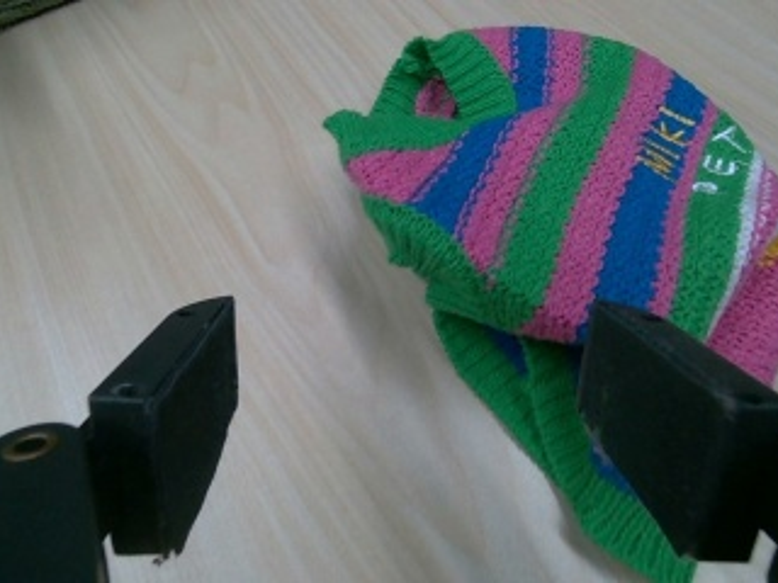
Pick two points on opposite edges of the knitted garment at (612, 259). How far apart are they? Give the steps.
True span ≈ 12.0 cm
Edge pixels: (465, 377), (752, 148)
Span in pixels = √((752 − 465)² + (377 − 148)²) = 367 px
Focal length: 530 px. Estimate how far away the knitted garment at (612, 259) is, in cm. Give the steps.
Depth = focal length × true span ÷ span in pixels = 530 × 12.0 ÷ 367 = 17.3 cm
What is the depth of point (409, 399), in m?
0.18
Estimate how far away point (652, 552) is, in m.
0.14
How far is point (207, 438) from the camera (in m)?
0.08
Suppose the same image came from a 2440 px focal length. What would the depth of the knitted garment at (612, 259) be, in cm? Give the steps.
Depth = focal length × true span ÷ span in pixels = 2440 × 12.0 ÷ 367 = 79.8 cm
